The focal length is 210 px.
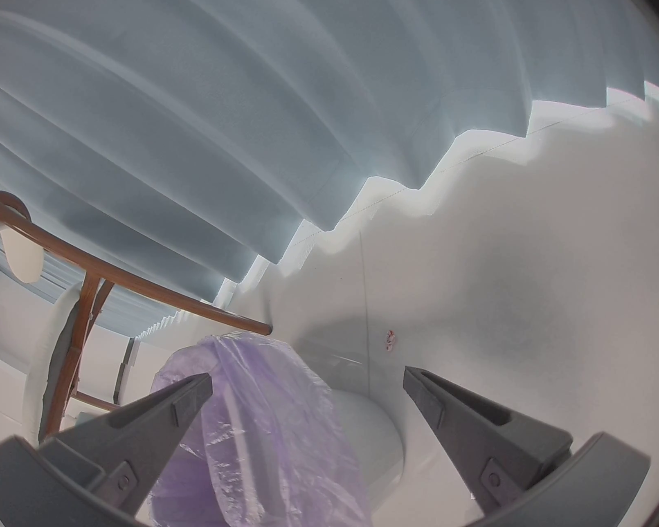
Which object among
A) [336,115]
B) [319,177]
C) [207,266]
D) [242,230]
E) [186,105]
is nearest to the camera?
[186,105]

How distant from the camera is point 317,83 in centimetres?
26.3

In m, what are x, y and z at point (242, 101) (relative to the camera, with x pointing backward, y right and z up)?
(-0.266, -0.128, 0.253)

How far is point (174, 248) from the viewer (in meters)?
0.511

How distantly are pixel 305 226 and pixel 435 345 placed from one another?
16.85 inches

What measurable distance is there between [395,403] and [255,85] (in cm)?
51.2

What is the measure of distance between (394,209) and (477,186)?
0.163m

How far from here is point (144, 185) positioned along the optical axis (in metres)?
0.405

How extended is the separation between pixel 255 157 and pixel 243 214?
0.578 feet

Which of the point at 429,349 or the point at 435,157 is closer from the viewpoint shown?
the point at 429,349

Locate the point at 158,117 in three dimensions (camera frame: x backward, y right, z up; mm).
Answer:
(-282, -318, 285)

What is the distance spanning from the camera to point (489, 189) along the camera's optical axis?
0.309 meters

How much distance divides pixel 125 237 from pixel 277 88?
0.618 meters

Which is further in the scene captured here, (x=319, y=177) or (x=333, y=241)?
(x=333, y=241)

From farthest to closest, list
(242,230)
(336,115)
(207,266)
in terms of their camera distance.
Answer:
(207,266), (242,230), (336,115)

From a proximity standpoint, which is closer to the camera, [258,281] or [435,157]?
[435,157]

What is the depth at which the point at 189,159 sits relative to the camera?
0.348 metres

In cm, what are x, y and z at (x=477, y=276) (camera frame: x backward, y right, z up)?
(-26.7, 20.7, -1.6)

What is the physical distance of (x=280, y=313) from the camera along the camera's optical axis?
490 mm

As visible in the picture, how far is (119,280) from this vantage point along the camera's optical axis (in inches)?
10.49

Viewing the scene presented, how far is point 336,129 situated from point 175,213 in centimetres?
45.8

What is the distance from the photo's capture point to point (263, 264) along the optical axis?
65.9 cm

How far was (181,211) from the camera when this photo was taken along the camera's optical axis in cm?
49.1
